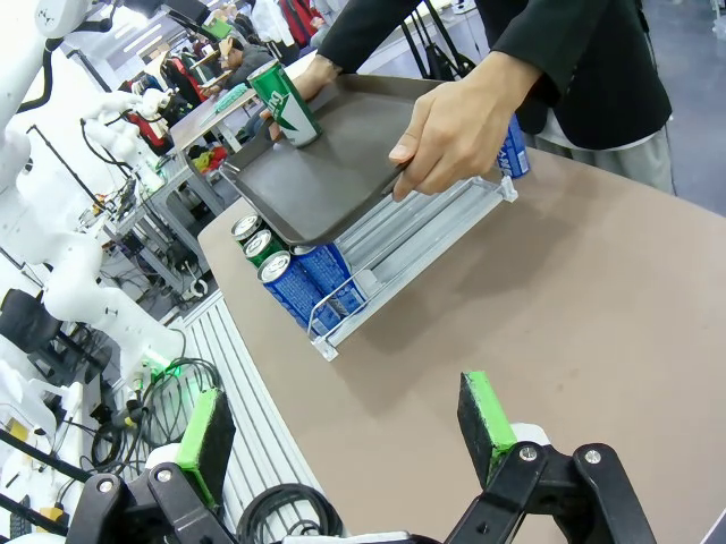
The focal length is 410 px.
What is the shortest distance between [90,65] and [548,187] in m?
4.324

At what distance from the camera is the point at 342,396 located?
50.6cm

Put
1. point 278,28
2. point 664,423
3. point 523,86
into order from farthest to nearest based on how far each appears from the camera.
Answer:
point 278,28, point 523,86, point 664,423

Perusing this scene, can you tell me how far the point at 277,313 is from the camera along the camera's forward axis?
68.1 centimetres

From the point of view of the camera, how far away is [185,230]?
8.326ft

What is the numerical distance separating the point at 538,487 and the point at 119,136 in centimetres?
269.6

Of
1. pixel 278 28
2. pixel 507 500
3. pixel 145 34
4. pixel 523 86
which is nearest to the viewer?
pixel 507 500

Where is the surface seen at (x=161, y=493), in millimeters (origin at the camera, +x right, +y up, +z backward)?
(-50, -52, -85)

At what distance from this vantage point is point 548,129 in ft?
2.523

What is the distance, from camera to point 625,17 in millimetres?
493

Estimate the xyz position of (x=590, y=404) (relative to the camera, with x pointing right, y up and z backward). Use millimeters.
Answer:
(225, -120, -356)

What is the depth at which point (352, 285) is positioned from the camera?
0.545 m

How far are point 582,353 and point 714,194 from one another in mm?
1640

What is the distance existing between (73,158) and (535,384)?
9.884ft

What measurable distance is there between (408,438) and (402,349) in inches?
4.78

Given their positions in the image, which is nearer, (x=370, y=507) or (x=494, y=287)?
(x=370, y=507)

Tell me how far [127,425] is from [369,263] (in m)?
0.740

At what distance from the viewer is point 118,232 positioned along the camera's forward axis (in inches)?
87.79

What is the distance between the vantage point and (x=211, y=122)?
7.190ft

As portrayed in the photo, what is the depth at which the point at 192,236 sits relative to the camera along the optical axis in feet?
8.628

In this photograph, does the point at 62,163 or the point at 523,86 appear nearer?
the point at 523,86

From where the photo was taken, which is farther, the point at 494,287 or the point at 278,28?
the point at 278,28

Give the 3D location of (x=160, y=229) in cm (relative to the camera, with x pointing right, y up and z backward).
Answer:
(-146.2, 38.4, -270.8)
